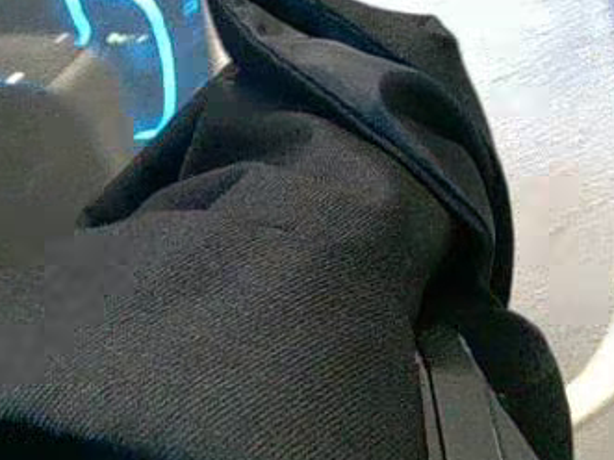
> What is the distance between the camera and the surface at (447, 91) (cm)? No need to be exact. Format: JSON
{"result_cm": 12}
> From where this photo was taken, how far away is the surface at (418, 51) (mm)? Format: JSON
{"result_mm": 126}
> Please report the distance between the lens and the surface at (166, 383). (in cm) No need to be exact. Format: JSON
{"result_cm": 7}
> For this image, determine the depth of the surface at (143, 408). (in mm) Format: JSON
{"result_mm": 64}
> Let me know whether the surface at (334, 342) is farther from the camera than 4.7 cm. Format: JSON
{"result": true}
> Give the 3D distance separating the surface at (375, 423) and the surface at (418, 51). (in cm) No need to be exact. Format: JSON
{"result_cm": 8}
